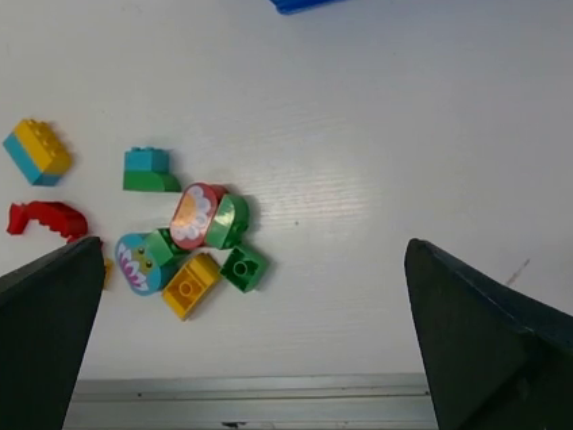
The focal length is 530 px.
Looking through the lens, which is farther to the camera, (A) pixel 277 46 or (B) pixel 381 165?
(A) pixel 277 46

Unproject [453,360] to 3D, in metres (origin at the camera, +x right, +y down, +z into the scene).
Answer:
(0.035, 0.030, 0.113)

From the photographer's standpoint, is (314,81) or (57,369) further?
(314,81)

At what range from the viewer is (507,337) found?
0.086 m

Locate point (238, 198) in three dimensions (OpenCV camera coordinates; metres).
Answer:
(-0.045, -0.016, 0.489)

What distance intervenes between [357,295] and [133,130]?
0.922 ft

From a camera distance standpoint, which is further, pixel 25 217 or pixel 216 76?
pixel 25 217

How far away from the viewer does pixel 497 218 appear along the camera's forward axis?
43.0 centimetres

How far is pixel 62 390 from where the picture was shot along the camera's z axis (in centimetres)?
12.4

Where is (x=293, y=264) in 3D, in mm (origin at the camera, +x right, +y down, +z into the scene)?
(6, 44, 487)

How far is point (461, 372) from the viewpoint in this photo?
4.26 inches

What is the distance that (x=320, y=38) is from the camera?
477mm

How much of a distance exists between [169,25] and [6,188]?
27.1 centimetres

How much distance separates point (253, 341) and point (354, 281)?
113 mm

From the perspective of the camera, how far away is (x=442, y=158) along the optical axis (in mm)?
444

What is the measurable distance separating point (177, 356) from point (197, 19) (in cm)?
33.5

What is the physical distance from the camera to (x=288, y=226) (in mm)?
488

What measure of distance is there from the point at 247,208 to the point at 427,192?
0.163 meters

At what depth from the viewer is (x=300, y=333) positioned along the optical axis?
0.486 meters

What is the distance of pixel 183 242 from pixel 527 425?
1.405 feet

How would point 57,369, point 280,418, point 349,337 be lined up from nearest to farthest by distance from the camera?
point 57,369 < point 349,337 < point 280,418

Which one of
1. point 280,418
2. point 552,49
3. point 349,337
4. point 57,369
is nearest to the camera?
point 57,369

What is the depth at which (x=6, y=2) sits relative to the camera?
602mm
